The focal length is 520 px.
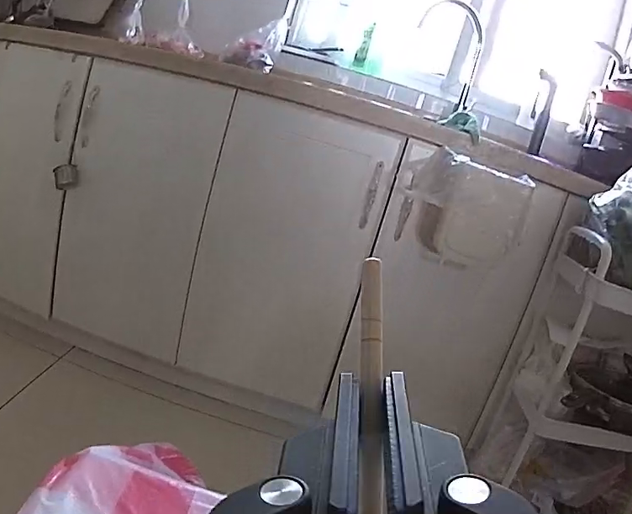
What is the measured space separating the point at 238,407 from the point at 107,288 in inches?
16.86

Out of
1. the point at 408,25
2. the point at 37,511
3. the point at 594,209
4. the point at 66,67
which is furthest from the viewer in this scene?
the point at 408,25

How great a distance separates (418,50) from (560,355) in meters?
1.083

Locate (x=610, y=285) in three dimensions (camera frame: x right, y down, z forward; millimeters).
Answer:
(501, 49, 782)

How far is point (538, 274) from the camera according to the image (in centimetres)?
104.4

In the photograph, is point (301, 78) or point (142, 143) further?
point (301, 78)

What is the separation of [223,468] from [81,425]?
32.6 centimetres

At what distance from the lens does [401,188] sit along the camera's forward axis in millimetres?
1033

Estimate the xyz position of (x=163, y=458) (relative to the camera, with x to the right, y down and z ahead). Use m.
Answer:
(-0.175, 0.224, 0.534)

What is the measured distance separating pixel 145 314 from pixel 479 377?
31.21 inches

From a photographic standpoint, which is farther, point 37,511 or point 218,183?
point 218,183

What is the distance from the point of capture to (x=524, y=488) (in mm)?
937

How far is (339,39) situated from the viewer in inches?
61.03

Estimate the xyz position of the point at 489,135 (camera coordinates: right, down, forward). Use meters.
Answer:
(0.544, -0.388, 1.540)

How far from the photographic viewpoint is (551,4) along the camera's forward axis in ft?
4.714

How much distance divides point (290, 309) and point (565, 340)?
0.581 meters

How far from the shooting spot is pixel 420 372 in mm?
1126

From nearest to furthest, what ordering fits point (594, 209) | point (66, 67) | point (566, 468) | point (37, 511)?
point (37, 511)
point (594, 209)
point (566, 468)
point (66, 67)

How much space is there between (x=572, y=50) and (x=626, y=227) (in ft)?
3.159

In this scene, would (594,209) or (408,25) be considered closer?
(594,209)

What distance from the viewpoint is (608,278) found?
802 mm

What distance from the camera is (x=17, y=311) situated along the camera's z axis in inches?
48.75

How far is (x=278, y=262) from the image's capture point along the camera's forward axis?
111.2 cm
